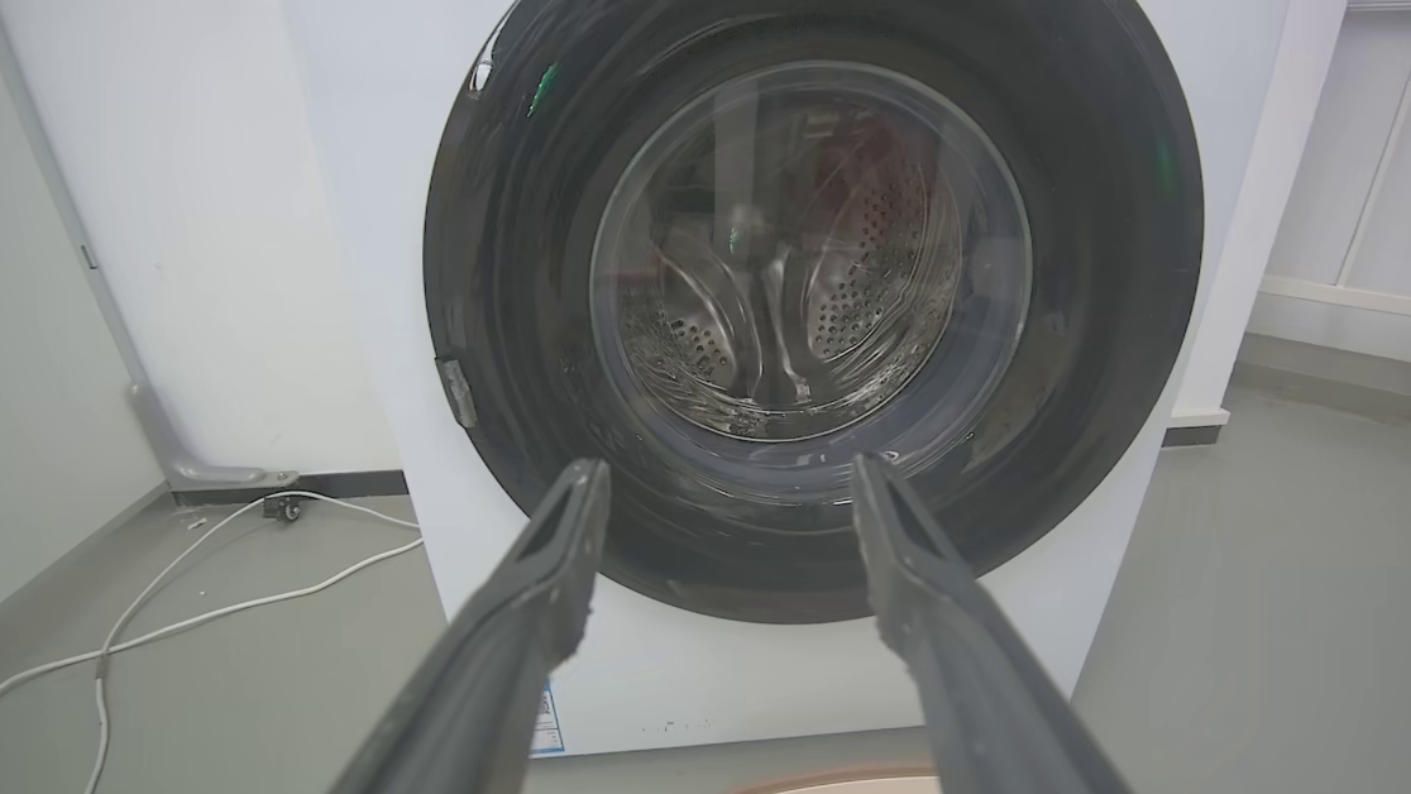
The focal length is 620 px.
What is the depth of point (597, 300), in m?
0.427
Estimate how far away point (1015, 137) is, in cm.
37.1
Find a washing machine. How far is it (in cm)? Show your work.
Pixel: (765, 238)
Edges: (377, 377), (1176, 377)
Size in pixels = 1176 - 377 = 799 px
Real size ≈ 54.8 cm
Distance from the camera = focal length * real size / size in pixels = 620 * 54.8 / 799 = 42.5 cm
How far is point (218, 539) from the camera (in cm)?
102.4
